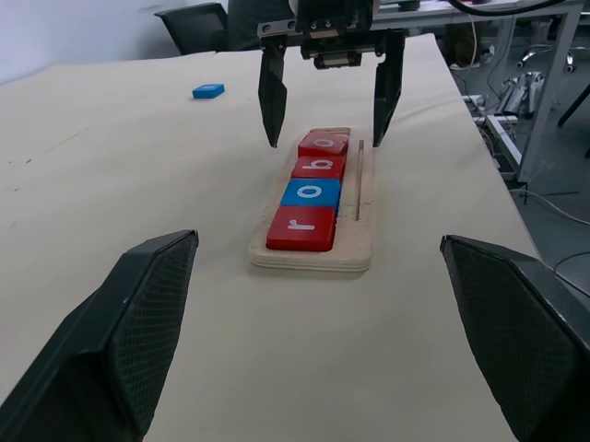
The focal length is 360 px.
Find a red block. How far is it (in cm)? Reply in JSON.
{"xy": [304, 229], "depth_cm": 18.2}
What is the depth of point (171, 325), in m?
0.081
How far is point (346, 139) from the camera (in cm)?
26.6
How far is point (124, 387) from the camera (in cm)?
6.1
